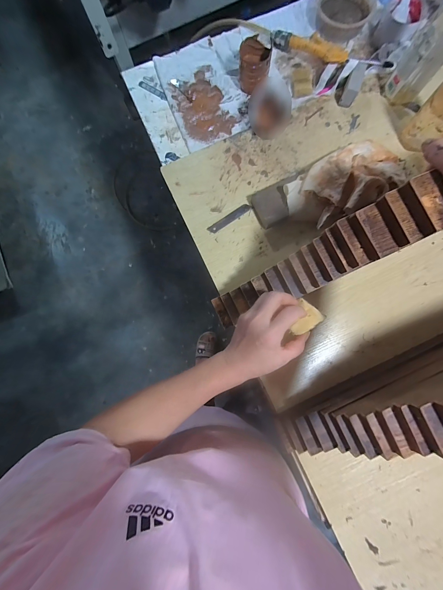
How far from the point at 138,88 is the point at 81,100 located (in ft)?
4.453

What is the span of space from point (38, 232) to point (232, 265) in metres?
1.455

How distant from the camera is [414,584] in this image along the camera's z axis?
0.409m

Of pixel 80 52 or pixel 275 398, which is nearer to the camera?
pixel 275 398

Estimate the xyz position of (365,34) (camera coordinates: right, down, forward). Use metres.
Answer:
(0.332, -0.602, 0.559)

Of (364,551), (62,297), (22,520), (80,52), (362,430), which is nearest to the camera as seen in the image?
(22,520)

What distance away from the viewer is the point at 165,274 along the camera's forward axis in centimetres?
135.8

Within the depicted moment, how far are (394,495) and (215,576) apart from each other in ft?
1.394

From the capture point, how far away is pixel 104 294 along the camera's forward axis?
1.354 metres

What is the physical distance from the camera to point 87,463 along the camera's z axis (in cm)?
24.8

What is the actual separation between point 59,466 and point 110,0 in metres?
1.577

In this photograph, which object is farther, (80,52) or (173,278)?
(80,52)

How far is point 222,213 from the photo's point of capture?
0.491m

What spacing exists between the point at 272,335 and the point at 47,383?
1579 mm

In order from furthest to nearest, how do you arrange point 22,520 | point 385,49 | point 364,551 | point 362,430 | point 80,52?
point 80,52, point 385,49, point 364,551, point 362,430, point 22,520

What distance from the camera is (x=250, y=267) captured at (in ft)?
1.563

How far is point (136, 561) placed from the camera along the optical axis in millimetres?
169

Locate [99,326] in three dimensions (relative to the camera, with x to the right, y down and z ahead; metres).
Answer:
(-0.671, 0.174, 1.338)

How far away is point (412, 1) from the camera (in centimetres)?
51.4

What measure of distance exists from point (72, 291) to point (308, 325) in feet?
4.470

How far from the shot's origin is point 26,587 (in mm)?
143

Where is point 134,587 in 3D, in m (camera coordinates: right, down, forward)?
(-0.056, 0.188, 0.156)

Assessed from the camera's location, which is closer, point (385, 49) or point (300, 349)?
point (300, 349)
